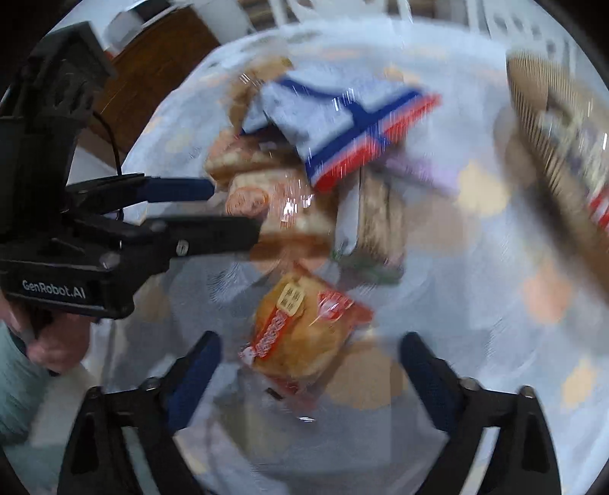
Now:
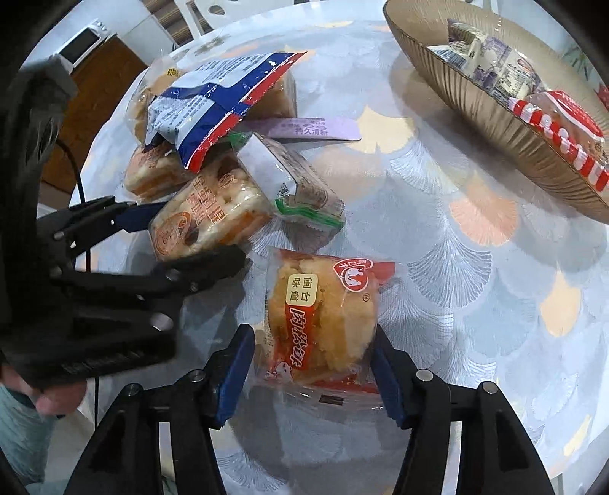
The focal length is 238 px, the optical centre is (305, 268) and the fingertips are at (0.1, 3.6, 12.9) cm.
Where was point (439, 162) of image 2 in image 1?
[522, 237]
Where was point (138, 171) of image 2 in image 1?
[225, 156]
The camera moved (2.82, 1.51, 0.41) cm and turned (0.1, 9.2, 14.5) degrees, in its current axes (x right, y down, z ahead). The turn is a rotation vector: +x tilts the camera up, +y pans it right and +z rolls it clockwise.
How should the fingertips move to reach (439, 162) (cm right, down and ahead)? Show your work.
Match in image 1: (522, 237)
Lens distortion: too large to triangulate
Depth ≈ 11.9 cm
Right of the camera ≈ 8.3 cm
Down from the camera ≈ -6.6 cm
Offset = (right, down, depth) - fingertips = (8.3, -6.6, 11.9) - (0.1, 3.6, 12.9) = (8.2, -10.2, -1.0) cm
Would closing now pinch that exact spot? no
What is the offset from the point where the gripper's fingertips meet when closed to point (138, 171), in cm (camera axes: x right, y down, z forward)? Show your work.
Match in image 1: (225, 156)
Lens distortion: too large to triangulate
Depth ≈ 13.5 cm
Right of the camera ≈ -12.6 cm
Down from the camera ≈ -7.4 cm
Offset = (right, down, depth) - fingertips = (-12.6, -7.4, 13.5) - (0.1, 3.6, 12.9) = (-12.7, -11.0, 0.6) cm
Would closing now pinch that exact spot? no
